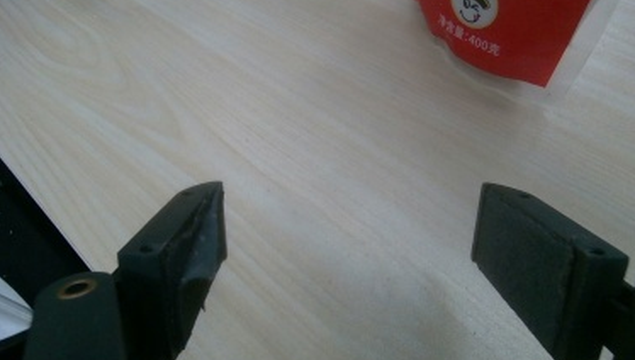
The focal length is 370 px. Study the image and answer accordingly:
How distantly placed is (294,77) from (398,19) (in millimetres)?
68

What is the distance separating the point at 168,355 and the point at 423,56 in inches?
6.76

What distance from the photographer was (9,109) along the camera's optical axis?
0.192 m

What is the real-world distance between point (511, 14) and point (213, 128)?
132 mm

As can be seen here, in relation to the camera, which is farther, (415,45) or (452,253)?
(415,45)

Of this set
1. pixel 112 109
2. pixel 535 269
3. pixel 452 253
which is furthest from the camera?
pixel 112 109

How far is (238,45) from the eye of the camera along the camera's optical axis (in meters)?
0.201

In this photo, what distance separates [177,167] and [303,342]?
9.3 cm

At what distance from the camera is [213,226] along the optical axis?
0.290 ft

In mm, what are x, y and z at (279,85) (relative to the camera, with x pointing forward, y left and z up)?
(183, 19, 47)

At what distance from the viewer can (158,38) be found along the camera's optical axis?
21.0 cm

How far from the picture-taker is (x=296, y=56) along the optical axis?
0.193 metres

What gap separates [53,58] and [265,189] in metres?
0.160

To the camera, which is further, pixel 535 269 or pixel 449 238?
pixel 449 238

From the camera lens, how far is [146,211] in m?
0.154

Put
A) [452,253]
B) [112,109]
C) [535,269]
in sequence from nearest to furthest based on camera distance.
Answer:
1. [535,269]
2. [452,253]
3. [112,109]

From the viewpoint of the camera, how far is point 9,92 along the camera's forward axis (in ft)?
0.649

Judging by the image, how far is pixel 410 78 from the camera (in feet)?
0.586

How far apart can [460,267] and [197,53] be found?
168 millimetres

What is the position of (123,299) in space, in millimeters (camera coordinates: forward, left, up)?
(64, 34, -21)

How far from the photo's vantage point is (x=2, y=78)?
0.204m

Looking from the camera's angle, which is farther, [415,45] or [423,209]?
[415,45]

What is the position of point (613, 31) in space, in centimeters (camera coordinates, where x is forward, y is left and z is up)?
(18.3, -14.8, 7.4)
